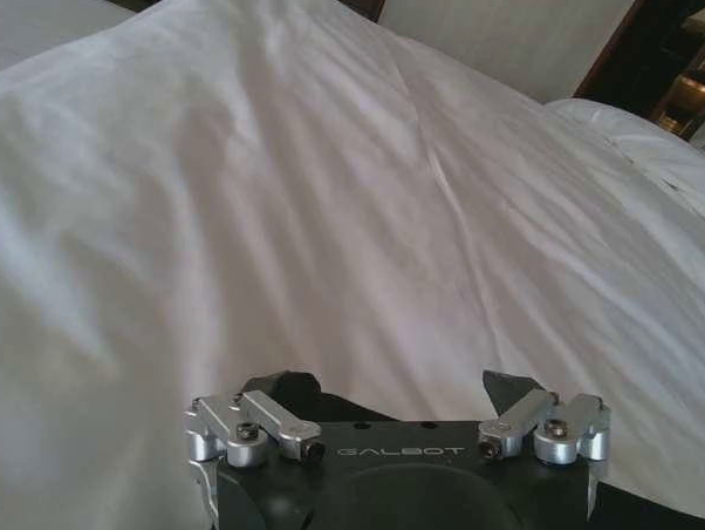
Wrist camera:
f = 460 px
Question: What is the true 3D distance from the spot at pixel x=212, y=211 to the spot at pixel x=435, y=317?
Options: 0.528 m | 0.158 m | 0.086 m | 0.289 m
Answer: 0.158 m

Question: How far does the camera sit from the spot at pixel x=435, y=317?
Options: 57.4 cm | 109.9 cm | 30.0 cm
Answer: 30.0 cm

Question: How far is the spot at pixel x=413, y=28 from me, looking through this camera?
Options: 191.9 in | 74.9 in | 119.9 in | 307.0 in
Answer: 119.9 in

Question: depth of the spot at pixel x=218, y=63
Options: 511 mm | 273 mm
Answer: 511 mm

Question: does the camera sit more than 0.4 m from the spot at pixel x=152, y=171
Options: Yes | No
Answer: No

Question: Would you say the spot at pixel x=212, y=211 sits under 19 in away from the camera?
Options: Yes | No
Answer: Yes

